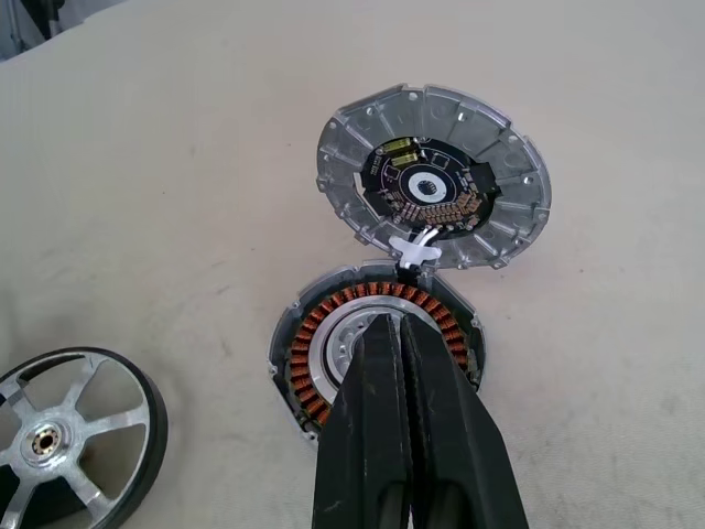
Tell me how far into the scene the point at 424,131 sits, measured from the camera. In centimeters, please. A rough figure will do. Leave out the unit.
15

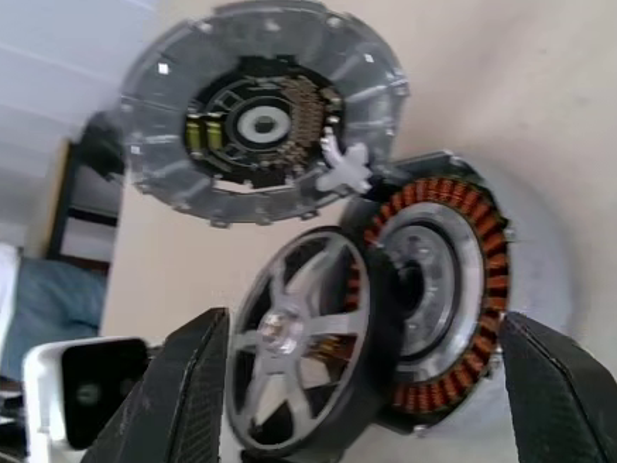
Tell me how far into the scene the housing at 451,294 sits, measured from the camera. In centimeters, please. A rough figure will do. Leave out the unit.
16

